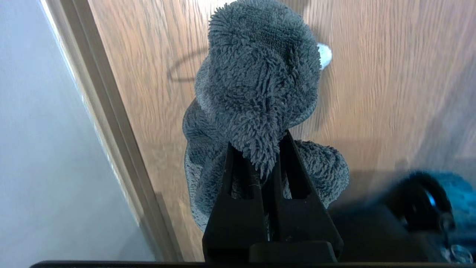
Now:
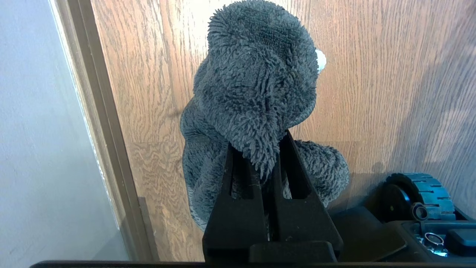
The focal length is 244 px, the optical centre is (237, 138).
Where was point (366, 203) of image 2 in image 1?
[386, 200]
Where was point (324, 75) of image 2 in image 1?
[347, 70]
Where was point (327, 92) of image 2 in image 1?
[349, 87]
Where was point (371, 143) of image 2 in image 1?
[396, 140]
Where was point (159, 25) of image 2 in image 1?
[163, 23]
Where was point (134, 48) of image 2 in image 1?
[139, 48]
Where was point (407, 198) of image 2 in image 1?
[432, 201]
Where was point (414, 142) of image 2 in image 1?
[444, 138]
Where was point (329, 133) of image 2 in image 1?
[350, 130]
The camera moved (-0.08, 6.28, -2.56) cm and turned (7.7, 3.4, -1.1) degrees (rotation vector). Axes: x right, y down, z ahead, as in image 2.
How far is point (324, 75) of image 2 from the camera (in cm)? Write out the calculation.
Match in image 1: (347, 70)
Lens distortion: small
With the camera's turn undone = (347, 70) rotated by (-7.7, -3.4, 1.1) degrees = (328, 107)
Parallax in y = 107 − 75 = 32 px
Pixels from centre = 107 − 138 = -31 px
Depth = (focal length × move down − pixels from centre × move ahead) / parallax = (244 × 6.28 − (-31) × (-2.56)) / 32 = (1532.32 − 79.36) / 32 = 1452.96 / 32 = 45.4 cm
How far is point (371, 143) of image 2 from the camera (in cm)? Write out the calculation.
Match in image 1: (396, 140)
Lens distortion: small
With the camera's turn undone = (396, 140) rotated by (-7.7, -3.4, 1.1) degrees = (377, 175)
Parallax in y = 175 − 143 = 32 px
Pixels from centre = 175 − 138 = 37 px
Depth = (focal length × move down − pixels from centre × move ahead) / parallax = (244 × 6.28 − 37 × (-2.56)) / 32 = (1532.32 − (-94.72)) / 32 = 1627.04 / 32 = 50.8 cm
